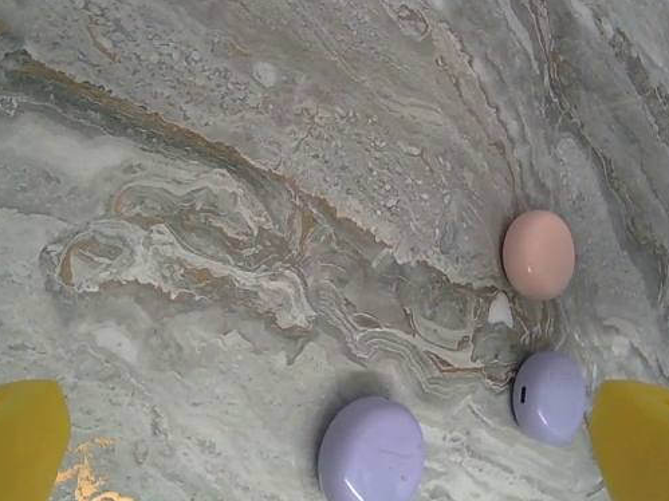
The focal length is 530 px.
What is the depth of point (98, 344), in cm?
16.9
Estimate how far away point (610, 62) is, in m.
0.371
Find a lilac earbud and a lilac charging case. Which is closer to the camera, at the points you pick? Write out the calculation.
Lilac earbud: pixel (550, 389), depth ≈ 27.8 cm
Lilac charging case: pixel (372, 449), depth ≈ 20.4 cm
Comparison: 20.4 < 27.8
Answer: lilac charging case
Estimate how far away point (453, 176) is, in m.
0.270
